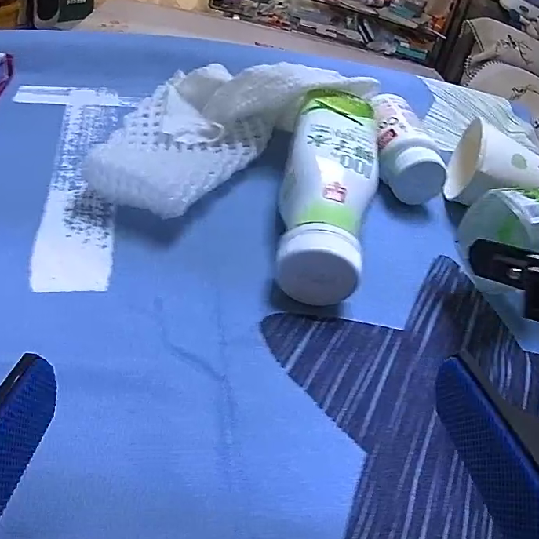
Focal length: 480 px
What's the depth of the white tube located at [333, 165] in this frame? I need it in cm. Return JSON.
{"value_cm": 25.0}

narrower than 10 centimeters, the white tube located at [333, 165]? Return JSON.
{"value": true}

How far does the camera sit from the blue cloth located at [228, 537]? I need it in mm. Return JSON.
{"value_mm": 147}

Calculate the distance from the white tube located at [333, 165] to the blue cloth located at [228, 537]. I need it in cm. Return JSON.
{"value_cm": 18.4}

